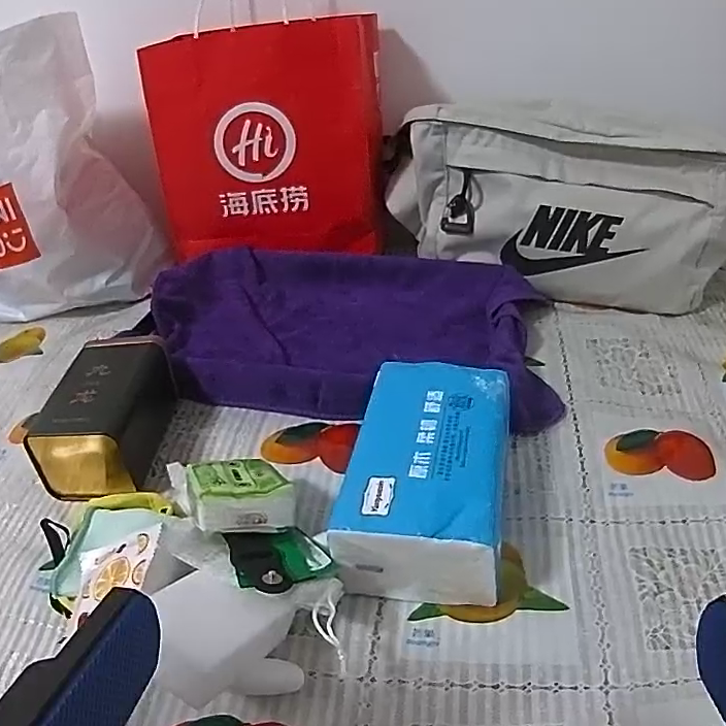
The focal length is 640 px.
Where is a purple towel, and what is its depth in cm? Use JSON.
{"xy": [334, 321], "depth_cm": 58.6}
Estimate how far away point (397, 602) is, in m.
0.345
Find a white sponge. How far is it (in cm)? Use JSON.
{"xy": [225, 634], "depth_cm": 28.3}
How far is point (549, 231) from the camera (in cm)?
56.9
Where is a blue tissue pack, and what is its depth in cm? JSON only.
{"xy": [426, 481], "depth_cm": 33.9}
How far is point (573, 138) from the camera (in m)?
0.545
